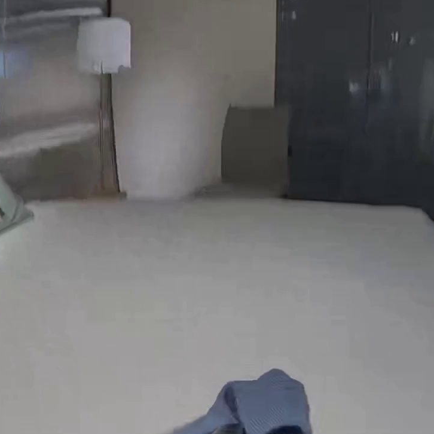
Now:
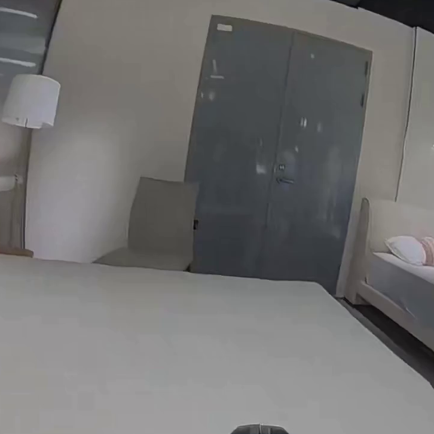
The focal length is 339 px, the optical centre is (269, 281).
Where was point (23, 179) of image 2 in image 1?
[109, 121]
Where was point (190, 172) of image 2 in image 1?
[280, 95]
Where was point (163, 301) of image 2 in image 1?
[256, 235]
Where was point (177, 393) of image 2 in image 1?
[267, 340]
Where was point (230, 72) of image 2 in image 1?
out of view
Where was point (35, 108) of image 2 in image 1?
[108, 53]
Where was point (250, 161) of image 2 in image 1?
[343, 79]
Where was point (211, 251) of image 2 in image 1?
[306, 179]
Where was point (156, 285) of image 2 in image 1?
[250, 218]
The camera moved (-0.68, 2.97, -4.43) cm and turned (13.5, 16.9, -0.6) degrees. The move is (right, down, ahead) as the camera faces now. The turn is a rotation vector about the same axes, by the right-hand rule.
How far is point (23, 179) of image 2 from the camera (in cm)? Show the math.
In image 1: (109, 121)
Lens distortion: too large to triangulate
Estimated depth ≈ 222.4 cm
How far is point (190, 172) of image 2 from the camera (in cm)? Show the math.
In image 1: (280, 95)
Lens distortion: too large to triangulate
Estimated depth ≈ 258.4 cm
